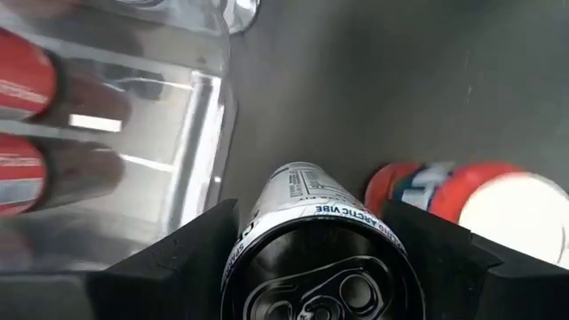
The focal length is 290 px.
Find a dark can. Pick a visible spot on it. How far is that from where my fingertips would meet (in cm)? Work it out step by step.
Where the fingertips would meet: pixel (313, 213), depth ≈ 11.0 cm
Dark can: pixel (58, 172), depth ≈ 23.4 cm
Ahead = object depth − fingertip depth = 23.4 − 11.0 = 12.4 cm
Right of the fingertips ≈ -19.8 cm
Down from the fingertips ≈ -1.2 cm
Distance = √(ahead² + right² + down²) = √(12.4² + (-19.8)² + (-1.2)²) = 23.4 cm
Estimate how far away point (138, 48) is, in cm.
23.7
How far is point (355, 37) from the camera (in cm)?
24.4
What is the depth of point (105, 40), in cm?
23.6
